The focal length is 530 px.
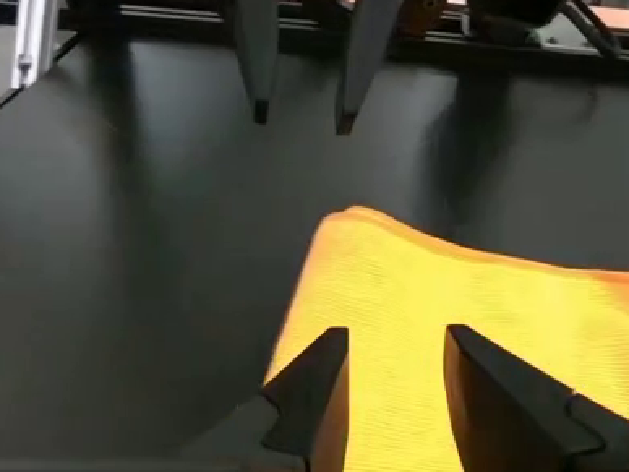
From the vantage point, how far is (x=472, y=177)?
0.327 metres

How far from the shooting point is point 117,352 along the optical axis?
9.11 inches

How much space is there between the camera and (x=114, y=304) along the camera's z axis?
252 millimetres

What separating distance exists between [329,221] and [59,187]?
0.544 ft

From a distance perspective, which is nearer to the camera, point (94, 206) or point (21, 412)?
point (21, 412)

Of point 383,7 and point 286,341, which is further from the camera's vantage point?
point 286,341

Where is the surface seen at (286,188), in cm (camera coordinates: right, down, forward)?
(-1.6, -2.8, 31.7)

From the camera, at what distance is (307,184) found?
32.1 cm

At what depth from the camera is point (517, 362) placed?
0.276 feet

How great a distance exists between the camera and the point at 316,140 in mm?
356

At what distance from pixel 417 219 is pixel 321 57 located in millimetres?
213

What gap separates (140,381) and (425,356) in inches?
4.71

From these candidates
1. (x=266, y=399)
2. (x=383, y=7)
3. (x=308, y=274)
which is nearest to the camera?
(x=266, y=399)

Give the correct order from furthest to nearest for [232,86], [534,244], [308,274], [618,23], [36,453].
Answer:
1. [618,23]
2. [232,86]
3. [534,244]
4. [308,274]
5. [36,453]

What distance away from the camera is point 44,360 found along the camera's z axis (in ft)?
0.748

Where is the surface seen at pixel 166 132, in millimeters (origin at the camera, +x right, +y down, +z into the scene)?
(-99, -69, 362)

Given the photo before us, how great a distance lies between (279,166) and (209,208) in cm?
5.6

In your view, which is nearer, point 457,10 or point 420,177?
point 420,177

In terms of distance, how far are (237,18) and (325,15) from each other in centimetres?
33.9

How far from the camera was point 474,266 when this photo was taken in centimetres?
25.4

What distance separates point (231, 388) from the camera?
218 millimetres

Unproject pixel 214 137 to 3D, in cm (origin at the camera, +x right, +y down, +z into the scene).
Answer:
(-6.6, -6.6, 35.8)

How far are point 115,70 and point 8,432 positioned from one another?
0.305m
